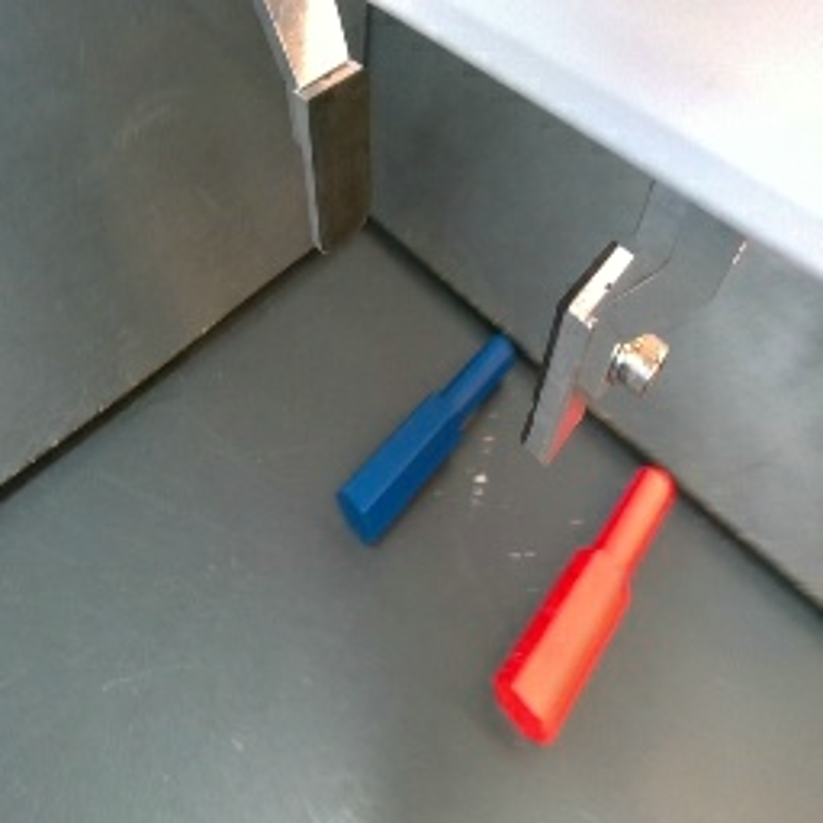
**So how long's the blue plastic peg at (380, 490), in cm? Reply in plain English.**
The longest visible dimension of the blue plastic peg at (380, 490) is 10.3 cm.

